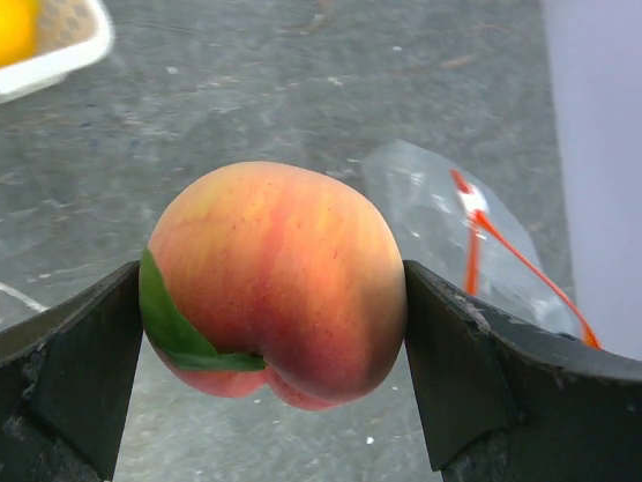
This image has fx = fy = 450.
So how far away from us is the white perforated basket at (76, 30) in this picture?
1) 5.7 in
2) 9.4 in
2)
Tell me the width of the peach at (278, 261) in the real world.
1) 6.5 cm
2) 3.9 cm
1)
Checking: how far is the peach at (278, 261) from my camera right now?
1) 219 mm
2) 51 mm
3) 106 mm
3)
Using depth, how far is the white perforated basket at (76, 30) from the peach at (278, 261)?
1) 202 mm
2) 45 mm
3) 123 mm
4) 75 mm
1)
